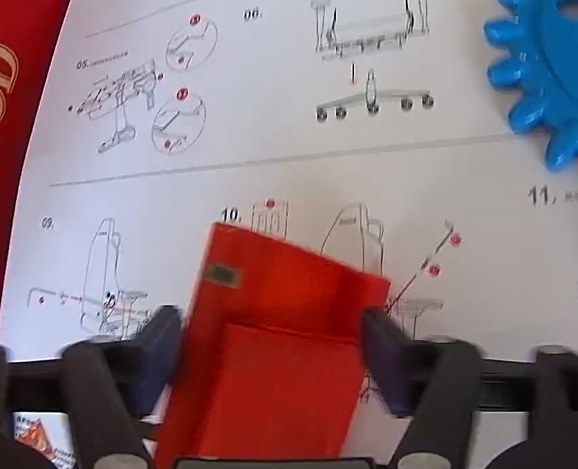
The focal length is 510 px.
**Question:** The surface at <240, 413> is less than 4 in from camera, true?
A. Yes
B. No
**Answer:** B

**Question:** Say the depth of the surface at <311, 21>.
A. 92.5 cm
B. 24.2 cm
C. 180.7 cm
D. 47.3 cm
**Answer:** B

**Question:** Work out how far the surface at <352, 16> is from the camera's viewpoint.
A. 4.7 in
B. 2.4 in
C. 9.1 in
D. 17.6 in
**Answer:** C

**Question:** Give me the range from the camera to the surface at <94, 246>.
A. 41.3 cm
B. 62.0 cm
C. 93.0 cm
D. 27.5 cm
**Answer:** D

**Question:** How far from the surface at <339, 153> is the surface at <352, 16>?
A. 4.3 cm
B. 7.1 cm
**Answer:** B

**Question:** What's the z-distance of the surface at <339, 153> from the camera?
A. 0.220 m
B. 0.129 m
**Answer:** A

